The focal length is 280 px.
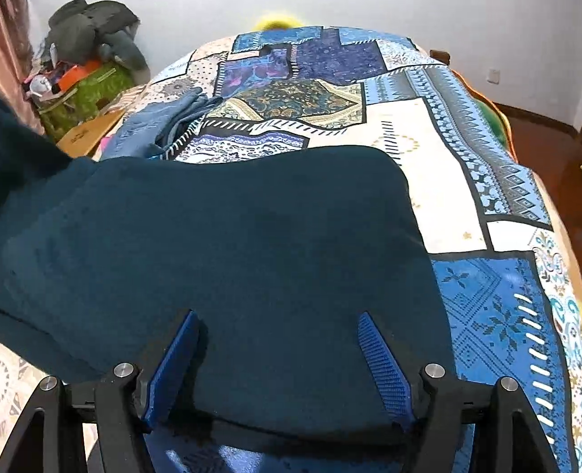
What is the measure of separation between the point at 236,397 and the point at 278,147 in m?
0.287

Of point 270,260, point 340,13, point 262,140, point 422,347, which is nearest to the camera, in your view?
point 422,347

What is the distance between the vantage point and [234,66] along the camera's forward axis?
61.5 centimetres

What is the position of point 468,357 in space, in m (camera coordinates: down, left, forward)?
(0.063, -0.096, 0.117)

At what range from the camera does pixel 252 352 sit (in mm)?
106

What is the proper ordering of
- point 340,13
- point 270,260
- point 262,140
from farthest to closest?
point 340,13, point 262,140, point 270,260

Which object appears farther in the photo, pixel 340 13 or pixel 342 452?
pixel 340 13

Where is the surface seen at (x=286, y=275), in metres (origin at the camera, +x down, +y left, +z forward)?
(0.018, 0.002, 0.130)

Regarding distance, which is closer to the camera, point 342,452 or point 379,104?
point 342,452

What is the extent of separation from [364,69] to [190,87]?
0.438 meters

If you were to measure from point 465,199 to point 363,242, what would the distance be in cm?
12.6

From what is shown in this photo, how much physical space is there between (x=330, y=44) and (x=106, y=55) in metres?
1.412

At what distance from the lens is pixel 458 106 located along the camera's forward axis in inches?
12.60

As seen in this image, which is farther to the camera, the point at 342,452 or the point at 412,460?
the point at 342,452

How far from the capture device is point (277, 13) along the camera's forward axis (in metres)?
1.118

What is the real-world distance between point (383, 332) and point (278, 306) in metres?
0.049

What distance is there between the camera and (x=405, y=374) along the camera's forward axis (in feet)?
0.227

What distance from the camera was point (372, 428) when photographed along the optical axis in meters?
0.084

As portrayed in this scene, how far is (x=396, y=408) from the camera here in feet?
0.215

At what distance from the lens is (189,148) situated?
349mm

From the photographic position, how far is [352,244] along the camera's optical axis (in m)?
0.138

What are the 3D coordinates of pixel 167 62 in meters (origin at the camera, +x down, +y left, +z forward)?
(-1.097, 0.747, 1.372)

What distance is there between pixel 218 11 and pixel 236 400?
168.2cm
